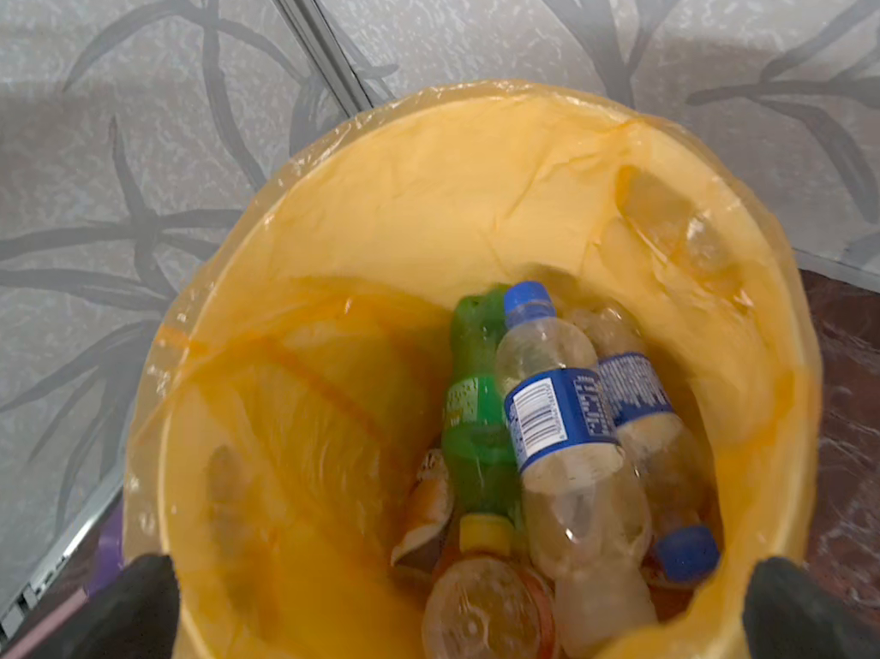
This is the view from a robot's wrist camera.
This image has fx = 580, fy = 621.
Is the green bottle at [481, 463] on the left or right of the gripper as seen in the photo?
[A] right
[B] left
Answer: A
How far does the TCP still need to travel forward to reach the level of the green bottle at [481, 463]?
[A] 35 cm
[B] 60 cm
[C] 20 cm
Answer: C
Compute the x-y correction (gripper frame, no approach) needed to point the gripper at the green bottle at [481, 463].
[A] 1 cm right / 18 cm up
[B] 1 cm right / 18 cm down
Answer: B
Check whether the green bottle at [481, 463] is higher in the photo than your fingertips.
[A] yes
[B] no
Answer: A
